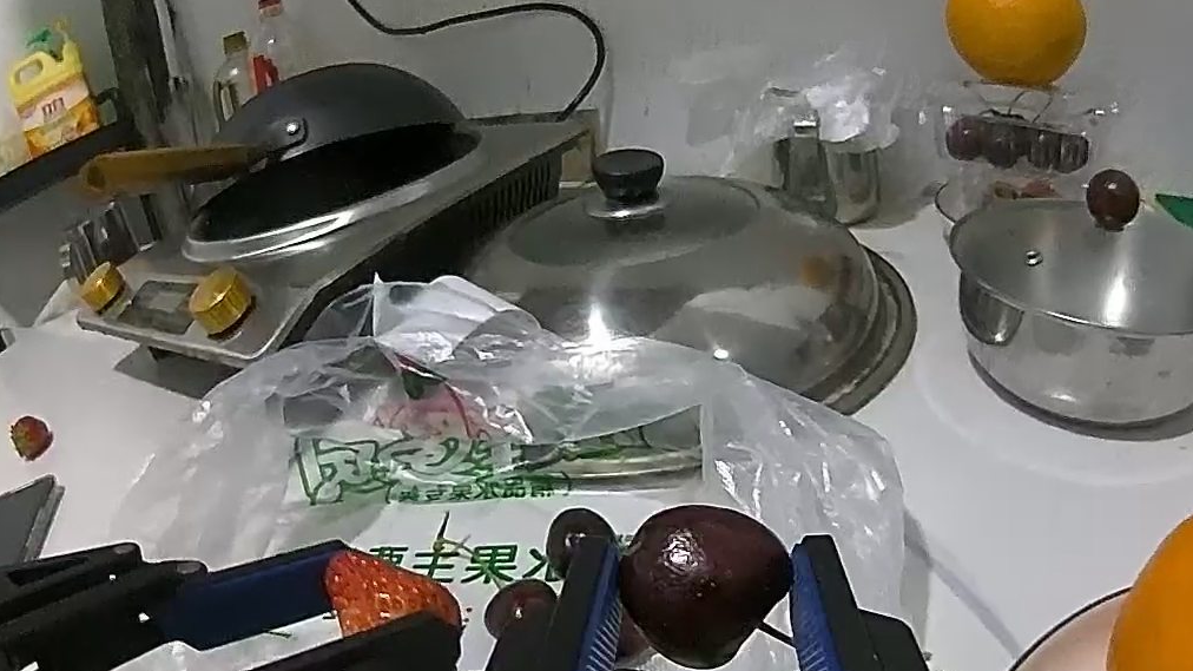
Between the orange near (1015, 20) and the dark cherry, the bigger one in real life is the orange.
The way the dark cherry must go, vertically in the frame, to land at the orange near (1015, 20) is up.
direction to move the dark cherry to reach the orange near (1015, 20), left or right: right
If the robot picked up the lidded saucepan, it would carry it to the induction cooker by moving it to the left in the frame.
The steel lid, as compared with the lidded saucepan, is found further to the left in the image.
